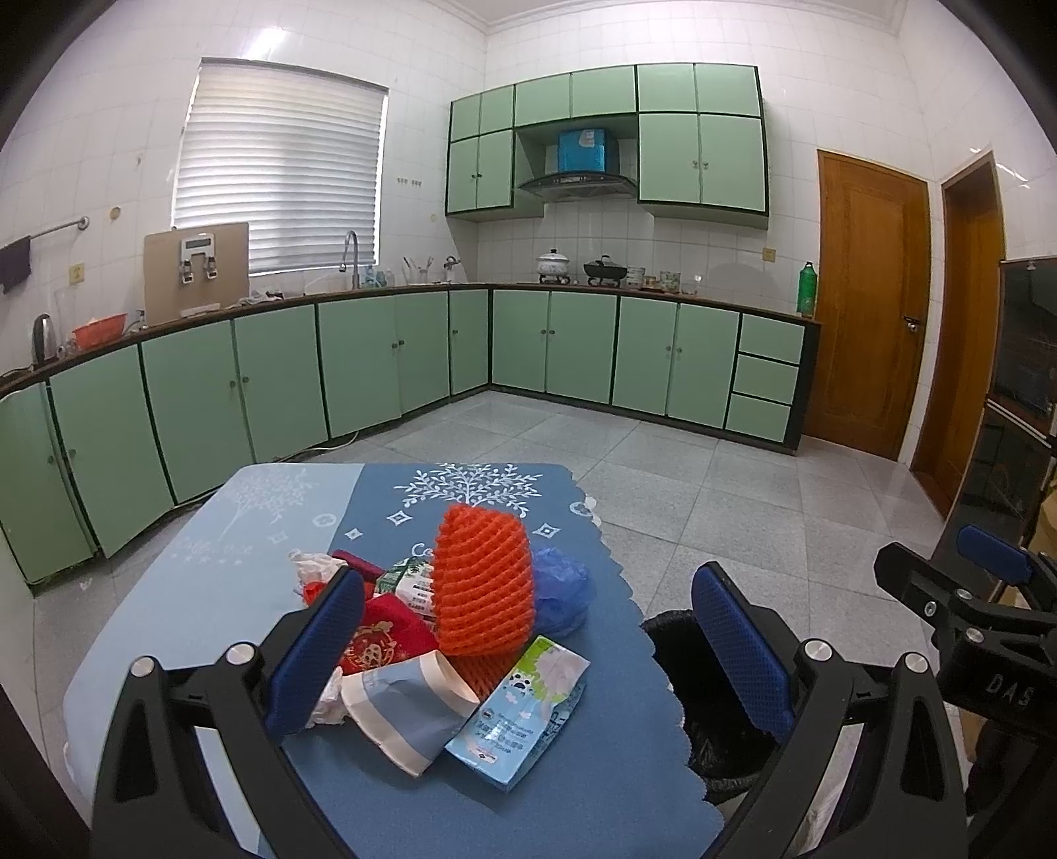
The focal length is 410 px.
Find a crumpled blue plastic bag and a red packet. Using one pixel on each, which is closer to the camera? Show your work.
Crumpled blue plastic bag: pixel (560, 589), depth: about 28.6 cm
Red packet: pixel (380, 634), depth: about 25.1 cm
Comparison: 25.1 < 28.6
Answer: red packet
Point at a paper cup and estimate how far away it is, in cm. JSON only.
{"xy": [403, 711], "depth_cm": 20.9}
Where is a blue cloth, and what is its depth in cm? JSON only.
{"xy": [582, 779], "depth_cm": 20.9}
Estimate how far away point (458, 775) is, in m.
0.208
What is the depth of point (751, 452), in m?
1.962
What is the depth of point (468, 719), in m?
0.225
